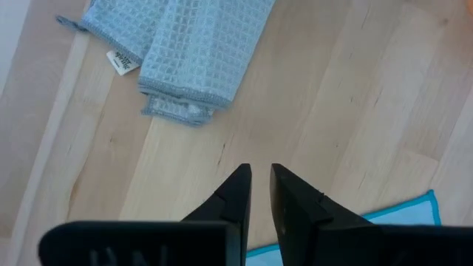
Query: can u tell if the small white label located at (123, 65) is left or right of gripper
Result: left
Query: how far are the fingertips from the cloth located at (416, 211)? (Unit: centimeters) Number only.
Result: 21.9
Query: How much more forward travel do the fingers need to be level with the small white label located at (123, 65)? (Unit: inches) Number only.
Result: 5.4
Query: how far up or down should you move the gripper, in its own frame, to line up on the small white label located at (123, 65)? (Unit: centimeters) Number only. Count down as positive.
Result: -4.1
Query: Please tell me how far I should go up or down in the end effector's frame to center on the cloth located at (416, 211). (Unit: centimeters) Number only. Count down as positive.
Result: 9.8
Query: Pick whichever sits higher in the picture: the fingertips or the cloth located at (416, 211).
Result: the fingertips
